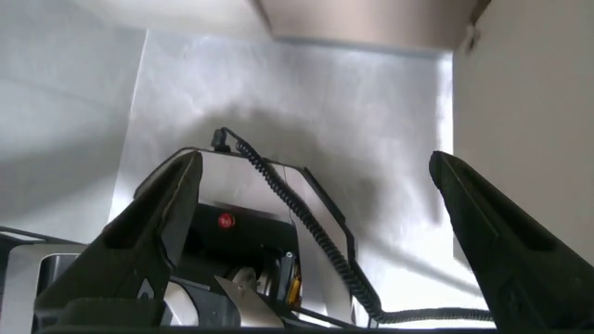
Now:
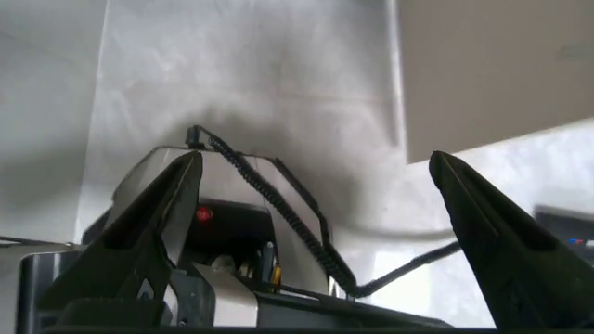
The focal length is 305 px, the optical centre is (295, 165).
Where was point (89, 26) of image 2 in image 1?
[120, 71]
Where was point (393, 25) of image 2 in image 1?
[442, 90]
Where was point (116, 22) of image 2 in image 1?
[147, 65]
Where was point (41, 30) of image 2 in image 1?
[73, 82]
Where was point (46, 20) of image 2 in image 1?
[79, 72]
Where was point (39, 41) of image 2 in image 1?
[71, 93]
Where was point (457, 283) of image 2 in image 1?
out of view
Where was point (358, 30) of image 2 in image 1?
[403, 92]
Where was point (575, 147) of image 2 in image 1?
out of view
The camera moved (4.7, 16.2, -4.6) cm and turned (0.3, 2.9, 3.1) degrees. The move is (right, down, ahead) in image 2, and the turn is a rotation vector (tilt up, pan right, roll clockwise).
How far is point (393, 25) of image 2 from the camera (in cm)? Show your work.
Match in image 1: (442, 90)
Lens distortion: small
With the camera's turn undone = (442, 90) rotated by (-0.3, -2.9, -3.1) degrees = (419, 86)
Parallax in y = 86 - 25 = 61 px
Pixels from centre = 86 - 165 = -79 px
Depth = (focal length · move down - pixels from centre · move ahead) / parallax = (305 · 16.2 - (-79) · (-4.6)) / 61 = (4941 - 363.4) / 61 = 4577.6 / 61 = 75.0 cm
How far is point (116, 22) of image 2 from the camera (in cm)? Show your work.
Match in image 1: (147, 65)
Lens distortion: small
With the camera's turn undone = (147, 65) rotated by (-0.3, -2.9, -3.1) degrees = (122, 73)
Parallax in y = 73 - 22 = 51 px
Pixels from centre = 73 - 165 = -92 px
Depth = (focal length · move down - pixels from centre · move ahead) / parallax = (305 · 16.2 - (-92) · (-4.6)) / 51 = (4941 - 423.2) / 51 = 4517.8 / 51 = 88.6 cm
